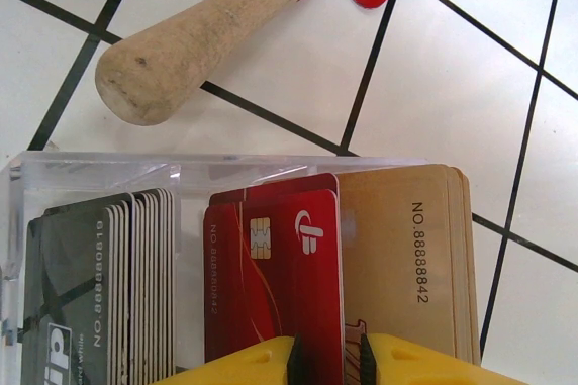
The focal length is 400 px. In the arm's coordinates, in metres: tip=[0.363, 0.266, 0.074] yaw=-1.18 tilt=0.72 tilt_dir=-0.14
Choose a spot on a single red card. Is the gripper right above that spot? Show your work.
Single red card: pixel (273, 266)
Going straight down, the gripper lands at: (331, 356)
Offset right in the image ≈ -0.013 m
Offset up in the image ≈ 0.021 m
Image right, in the arm's axes = (cos(yaw), sin(yaw)) = (cos(-1.18), sin(-1.18)) = (0.381, -0.925)
Image up, in the arm's axes = (-sin(yaw), cos(yaw)) = (0.925, 0.381)
Move = offset right × image right + offset up × image up = -0.013 × (0.381, -0.925) + 0.021 × (0.925, 0.381) = (0.014, 0.020) m
New position = tip + move = (0.363, 0.266) + (0.014, 0.020) = (0.377, 0.286) m
Distance to move = √(0.014² + 0.020²) = 0.024 m
Lined up (within 0.02 m)? 0.024 ≥ 0.02, so no
